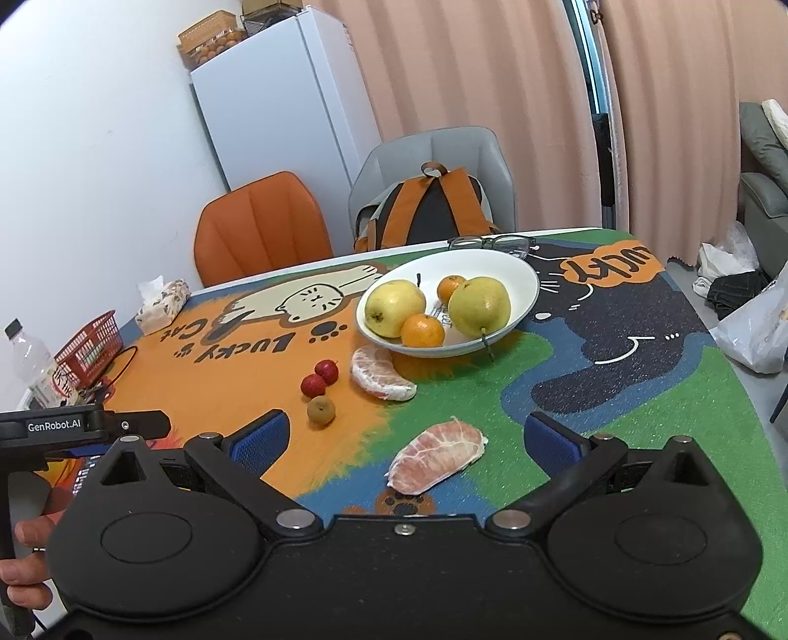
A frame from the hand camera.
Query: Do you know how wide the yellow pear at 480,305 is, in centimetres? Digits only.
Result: 6.0
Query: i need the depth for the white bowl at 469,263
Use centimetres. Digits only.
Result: 47.0
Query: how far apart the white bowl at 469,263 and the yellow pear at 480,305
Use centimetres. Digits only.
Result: 15.3
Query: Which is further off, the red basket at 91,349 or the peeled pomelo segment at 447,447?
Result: red basket
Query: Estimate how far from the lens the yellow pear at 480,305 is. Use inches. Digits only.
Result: 13.0
